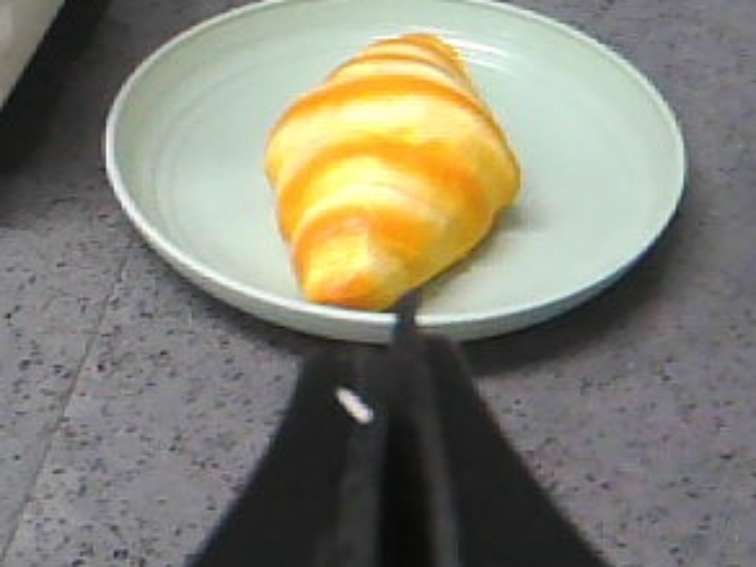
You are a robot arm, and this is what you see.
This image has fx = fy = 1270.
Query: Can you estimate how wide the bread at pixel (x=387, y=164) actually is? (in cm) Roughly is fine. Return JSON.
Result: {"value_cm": 8}
